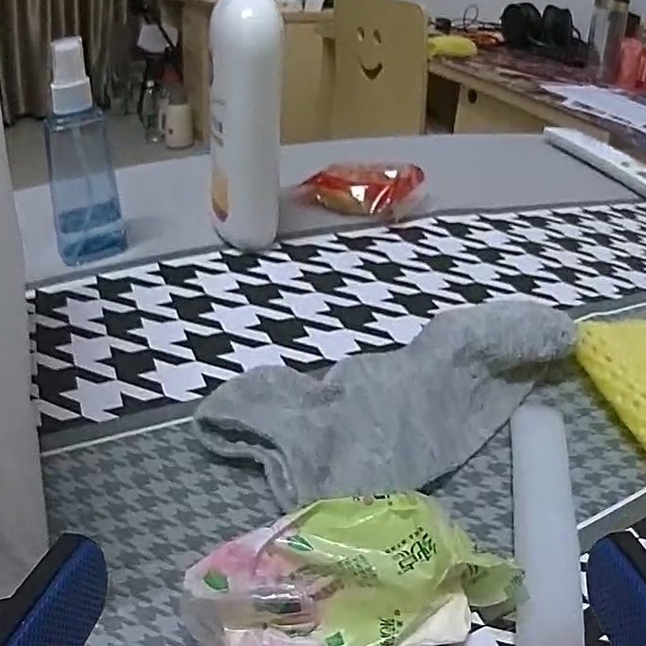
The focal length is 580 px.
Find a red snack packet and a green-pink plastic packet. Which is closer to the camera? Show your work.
Red snack packet: at (365, 187), depth ≈ 36.4 cm
Green-pink plastic packet: at (341, 584), depth ≈ 14.3 cm
Depths: 14.3 < 36.4
Answer: green-pink plastic packet
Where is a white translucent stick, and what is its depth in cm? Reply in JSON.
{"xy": [545, 532], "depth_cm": 18.0}
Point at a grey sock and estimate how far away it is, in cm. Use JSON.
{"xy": [389, 405], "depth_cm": 22.2}
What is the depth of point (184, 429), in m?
0.219
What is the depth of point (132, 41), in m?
2.671
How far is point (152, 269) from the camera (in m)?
0.309
